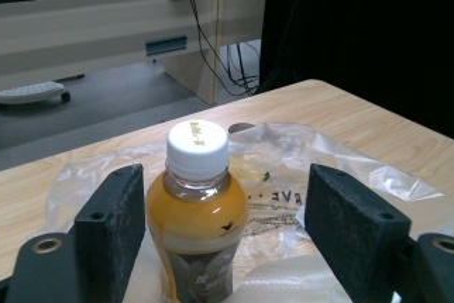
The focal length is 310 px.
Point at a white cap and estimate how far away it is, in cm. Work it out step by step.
Position in the image: (198, 138)
Opposite edges: (167, 150), (227, 150)
Span in the image = 227 - 167 = 60 px
Actual span ≈ 2.9 cm
Depth = focal length · actual span / span in the image = 310 · 2.9 / 60 = 15.0 cm
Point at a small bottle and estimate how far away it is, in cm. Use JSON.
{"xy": [196, 199], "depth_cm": 15.3}
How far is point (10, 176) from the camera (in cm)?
37.5
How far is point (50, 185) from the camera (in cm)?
36.4
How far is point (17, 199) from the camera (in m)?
0.345
